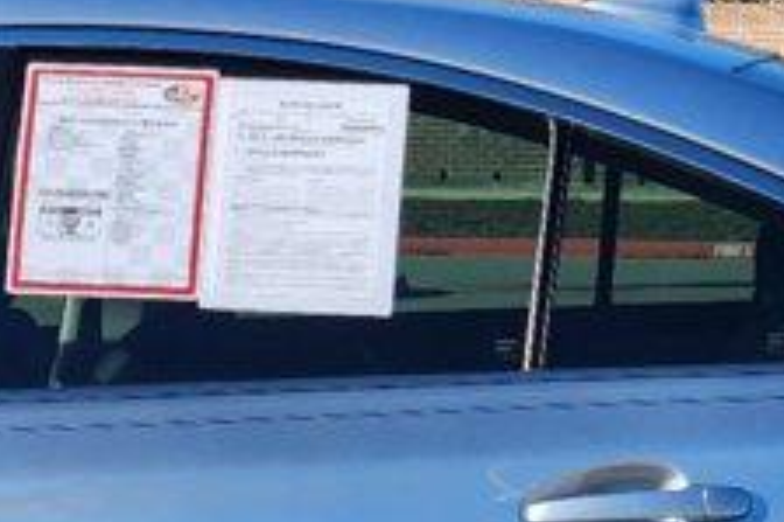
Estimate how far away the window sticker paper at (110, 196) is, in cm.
494.9
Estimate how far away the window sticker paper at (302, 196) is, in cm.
491.8
